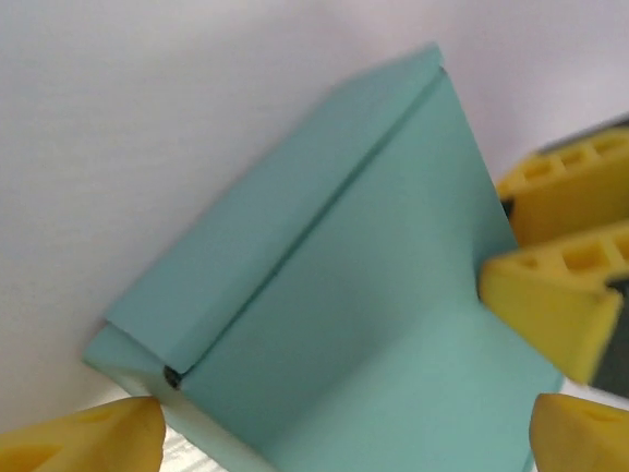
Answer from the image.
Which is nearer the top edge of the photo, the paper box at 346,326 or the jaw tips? The paper box at 346,326.
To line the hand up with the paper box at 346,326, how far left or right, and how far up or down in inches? 0.0 in right, 0.7 in up.
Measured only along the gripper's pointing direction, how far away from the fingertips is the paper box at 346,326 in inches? 0.3 in.
